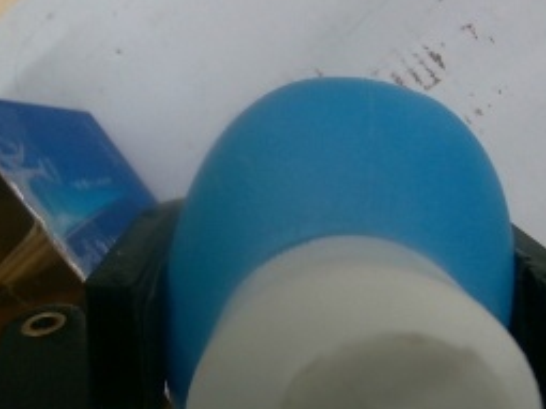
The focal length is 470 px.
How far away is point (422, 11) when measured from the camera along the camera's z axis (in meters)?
0.373

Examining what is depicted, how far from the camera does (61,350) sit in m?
0.064

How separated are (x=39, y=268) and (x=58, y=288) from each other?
3.1 cm

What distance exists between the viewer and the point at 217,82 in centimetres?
39.4

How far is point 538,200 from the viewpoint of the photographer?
0.384 meters

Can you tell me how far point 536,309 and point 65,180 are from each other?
280 millimetres

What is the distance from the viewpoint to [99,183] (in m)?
0.334

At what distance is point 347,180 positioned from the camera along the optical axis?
0.076 metres

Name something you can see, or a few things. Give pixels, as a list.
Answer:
- white cap [347, 266]

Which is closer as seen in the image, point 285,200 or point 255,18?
point 285,200

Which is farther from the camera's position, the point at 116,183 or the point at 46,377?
the point at 116,183

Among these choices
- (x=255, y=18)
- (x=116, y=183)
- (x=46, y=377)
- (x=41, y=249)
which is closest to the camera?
(x=46, y=377)

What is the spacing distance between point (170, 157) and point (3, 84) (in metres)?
0.167

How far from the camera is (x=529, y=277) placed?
0.268ft

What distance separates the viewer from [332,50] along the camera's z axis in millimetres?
382

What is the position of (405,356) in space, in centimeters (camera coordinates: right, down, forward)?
(1.5, 1.7, 5.1)

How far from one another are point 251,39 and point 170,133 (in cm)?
10.6

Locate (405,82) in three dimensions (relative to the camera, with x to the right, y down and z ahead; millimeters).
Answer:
(108, -100, 381)
